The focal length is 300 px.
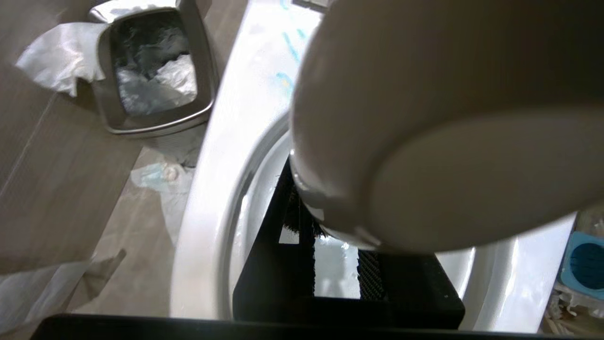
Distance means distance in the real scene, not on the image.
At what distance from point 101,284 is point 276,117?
66.3 cm

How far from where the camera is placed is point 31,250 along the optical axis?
21.88 inches

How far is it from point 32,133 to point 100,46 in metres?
0.18

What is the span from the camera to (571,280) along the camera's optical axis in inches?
20.93

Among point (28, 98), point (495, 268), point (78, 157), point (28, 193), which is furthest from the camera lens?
point (78, 157)

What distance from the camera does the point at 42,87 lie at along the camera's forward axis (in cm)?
45.5

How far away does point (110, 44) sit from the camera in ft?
1.44

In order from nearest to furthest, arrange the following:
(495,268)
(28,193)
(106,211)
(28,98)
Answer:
(495,268) < (28,98) < (28,193) < (106,211)

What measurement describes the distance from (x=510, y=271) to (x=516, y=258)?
1.5 centimetres

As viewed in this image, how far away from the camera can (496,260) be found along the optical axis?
1.055 feet

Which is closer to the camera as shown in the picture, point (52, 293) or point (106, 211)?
point (52, 293)

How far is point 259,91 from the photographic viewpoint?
12.67 inches

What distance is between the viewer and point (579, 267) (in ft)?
1.76

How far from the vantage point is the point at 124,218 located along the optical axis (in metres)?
0.73

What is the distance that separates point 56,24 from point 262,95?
360 mm

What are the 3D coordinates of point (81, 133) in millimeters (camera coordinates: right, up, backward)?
(-409, 69, -558)

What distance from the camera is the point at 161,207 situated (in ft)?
2.39

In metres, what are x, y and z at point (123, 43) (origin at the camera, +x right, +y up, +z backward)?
(-0.276, 0.196, -0.464)

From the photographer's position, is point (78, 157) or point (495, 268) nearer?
point (495, 268)

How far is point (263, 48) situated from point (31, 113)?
0.39m

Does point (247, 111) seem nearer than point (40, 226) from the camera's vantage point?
Yes

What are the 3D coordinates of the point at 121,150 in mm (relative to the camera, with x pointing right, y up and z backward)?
(-409, 47, -681)

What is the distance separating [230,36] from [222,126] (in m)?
0.58
